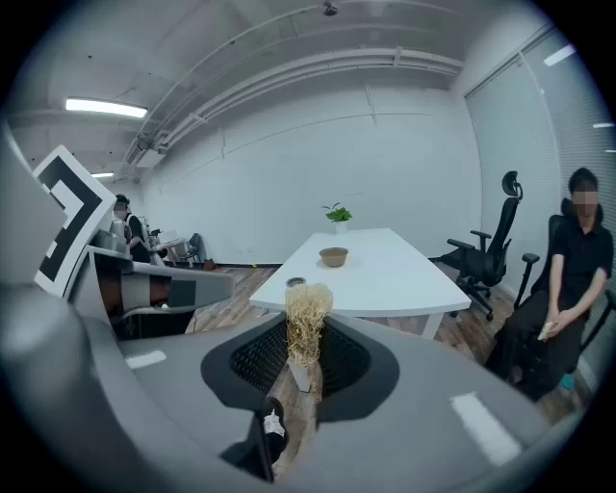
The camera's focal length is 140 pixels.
What distance separates point x=419, y=145 from the camera? In m, please. It's roughly 1.33 m from the lens.
distance camera point x=234, y=258
In m, please. Around 2.62 m.
Which is farther away in this picture, point x=190, y=247 or point x=275, y=190? My answer is point x=190, y=247.
Which sits in front relative to the camera, point x=345, y=374 or point x=192, y=158? Pretty sure it's point x=345, y=374.
Work out how far point x=229, y=245 is from the camera's viewpoint. In m, please. I'd say 2.56 m.
How much is the distance from point x=192, y=158 to point x=229, y=245? In m, please. Best guess: 2.03 m.
